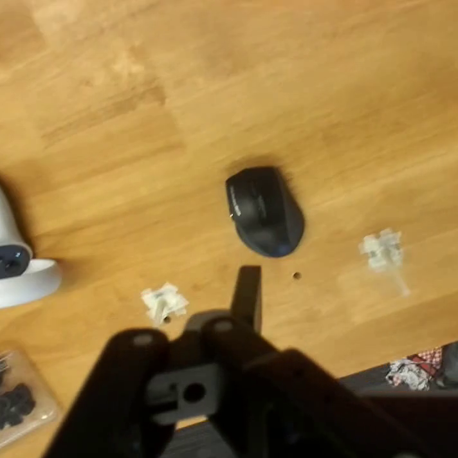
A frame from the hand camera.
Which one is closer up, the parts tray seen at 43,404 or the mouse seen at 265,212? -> mouse
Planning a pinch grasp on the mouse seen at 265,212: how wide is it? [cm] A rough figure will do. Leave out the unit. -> 7
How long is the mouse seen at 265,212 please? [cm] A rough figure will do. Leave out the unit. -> 10
